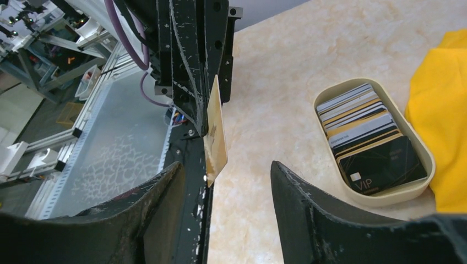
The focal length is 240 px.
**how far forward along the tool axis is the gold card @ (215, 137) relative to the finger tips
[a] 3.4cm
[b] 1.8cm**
b

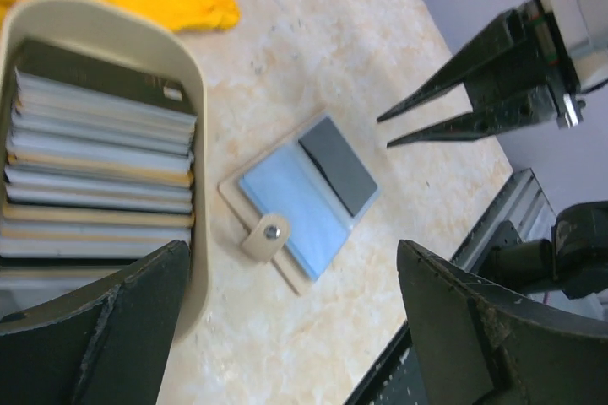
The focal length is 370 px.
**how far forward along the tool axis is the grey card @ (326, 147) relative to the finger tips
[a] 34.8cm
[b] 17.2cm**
b

